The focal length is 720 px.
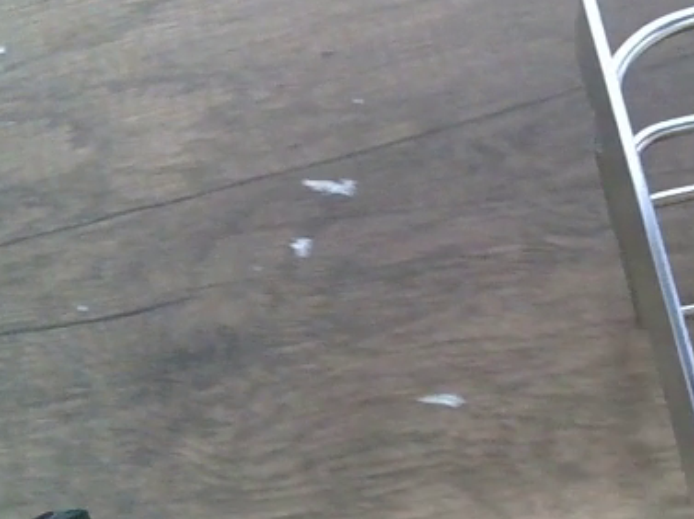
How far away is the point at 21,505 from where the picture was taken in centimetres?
20.4

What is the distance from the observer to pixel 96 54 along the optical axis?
0.825ft

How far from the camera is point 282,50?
234mm

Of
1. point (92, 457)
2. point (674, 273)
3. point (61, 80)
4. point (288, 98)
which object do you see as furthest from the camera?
point (61, 80)

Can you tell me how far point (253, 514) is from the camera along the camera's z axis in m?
0.19

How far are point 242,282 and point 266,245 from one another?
1.3cm

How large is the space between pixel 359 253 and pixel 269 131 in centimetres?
5.0

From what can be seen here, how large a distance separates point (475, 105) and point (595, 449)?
10.3 centimetres

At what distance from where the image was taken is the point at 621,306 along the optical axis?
0.597ft

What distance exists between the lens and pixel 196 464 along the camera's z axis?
7.71 inches

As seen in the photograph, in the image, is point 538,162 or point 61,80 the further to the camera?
point 61,80

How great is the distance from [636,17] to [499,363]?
112 millimetres

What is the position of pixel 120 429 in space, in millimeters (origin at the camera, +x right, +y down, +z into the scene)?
(-62, 47, 204)

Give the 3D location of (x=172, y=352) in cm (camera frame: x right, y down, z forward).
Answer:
(-4.9, 2.6, 20.8)

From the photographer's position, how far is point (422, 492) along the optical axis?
0.18 meters

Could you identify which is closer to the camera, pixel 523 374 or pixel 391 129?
pixel 523 374

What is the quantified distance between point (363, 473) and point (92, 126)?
0.466 ft

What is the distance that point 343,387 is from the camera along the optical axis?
19.3 cm

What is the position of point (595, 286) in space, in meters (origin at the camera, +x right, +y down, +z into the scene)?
(0.066, 0.007, 0.185)

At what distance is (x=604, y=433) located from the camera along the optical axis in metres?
0.17

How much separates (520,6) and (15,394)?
18.9 cm

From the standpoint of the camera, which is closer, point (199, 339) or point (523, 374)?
point (523, 374)

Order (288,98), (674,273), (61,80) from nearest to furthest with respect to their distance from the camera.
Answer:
(674,273) < (288,98) < (61,80)
